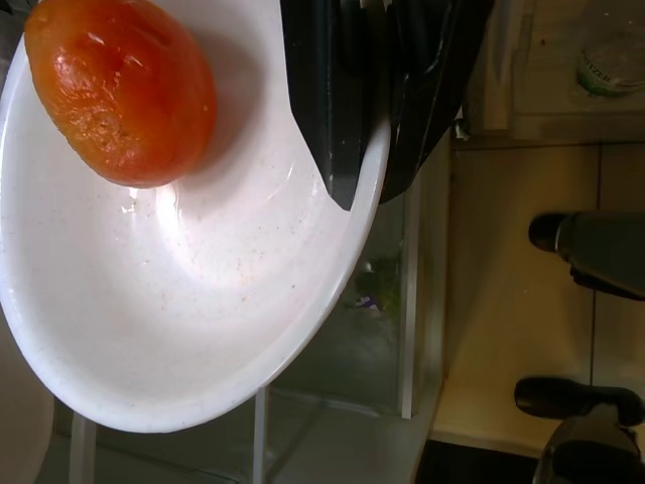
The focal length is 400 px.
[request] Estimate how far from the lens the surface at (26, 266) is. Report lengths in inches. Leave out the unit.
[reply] 6.2
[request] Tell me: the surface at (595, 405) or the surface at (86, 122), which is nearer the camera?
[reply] surface at (86, 122)
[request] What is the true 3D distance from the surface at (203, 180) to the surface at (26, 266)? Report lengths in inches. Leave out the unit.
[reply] 3.1
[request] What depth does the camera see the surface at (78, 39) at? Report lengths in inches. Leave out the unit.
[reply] 4.3
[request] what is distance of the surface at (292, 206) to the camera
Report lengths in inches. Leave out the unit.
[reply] 5.2
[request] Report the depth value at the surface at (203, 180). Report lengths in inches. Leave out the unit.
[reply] 6.0
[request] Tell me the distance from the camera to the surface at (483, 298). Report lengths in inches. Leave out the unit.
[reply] 28.3
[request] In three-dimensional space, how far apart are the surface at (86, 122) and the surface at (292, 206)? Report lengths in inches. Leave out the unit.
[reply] 2.6
